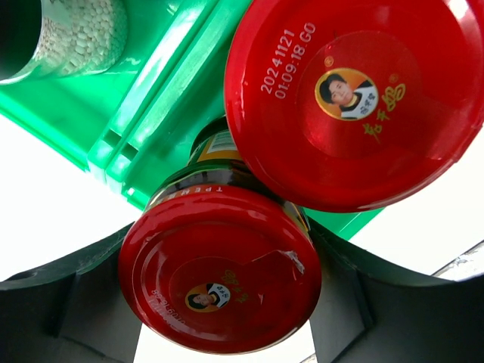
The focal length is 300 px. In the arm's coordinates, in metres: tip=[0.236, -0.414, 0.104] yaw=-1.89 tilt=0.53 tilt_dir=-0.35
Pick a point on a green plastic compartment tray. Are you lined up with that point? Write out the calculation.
Green plastic compartment tray: pixel (126, 124)
Going straight down, the gripper lands at: (228, 219)
Offset right in the image ≈ -0.045 m
Offset up in the image ≈ 0.048 m
Image right, in the arm's axes = (cos(yaw), sin(yaw)) = (cos(-1.89), sin(-1.89)) = (-0.314, -0.949)
Image up, in the arm's axes = (-sin(yaw), cos(yaw)) = (0.949, -0.314)
Move = offset right · image right + offset up · image up = -0.045 · (-0.314, -0.949) + 0.048 · (0.949, -0.314) = (0.060, 0.028) m
New position = tip + move = (0.236, -0.414) + (0.060, 0.028) = (0.296, -0.386) m
Length of the move = √(0.060² + 0.028²) = 0.066 m
Lined up (within 0.02 m)? 0.066 ≥ 0.02, so no
